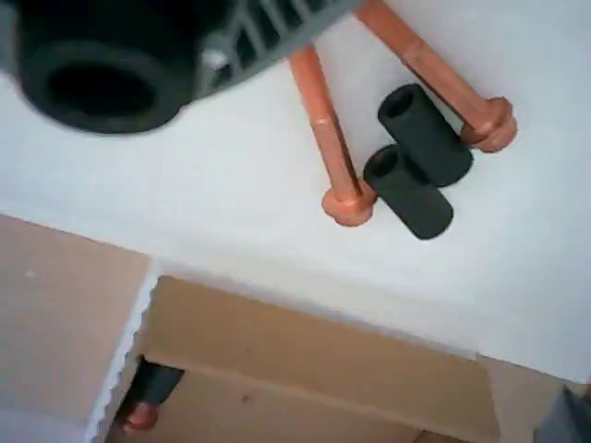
The spot at <186, 427> is at a depth of 242 mm.
